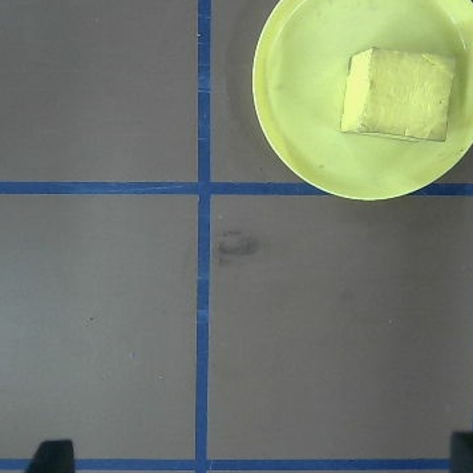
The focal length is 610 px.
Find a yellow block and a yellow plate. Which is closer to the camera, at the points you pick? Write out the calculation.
Yellow block: pixel (397, 94), depth ≈ 42.8 cm
Yellow plate: pixel (302, 81), depth ≈ 48.3 cm
Comparison: 42.8 < 48.3
Closer: yellow block
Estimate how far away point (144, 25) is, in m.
0.479
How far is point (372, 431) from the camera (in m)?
0.528
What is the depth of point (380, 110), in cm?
42.8
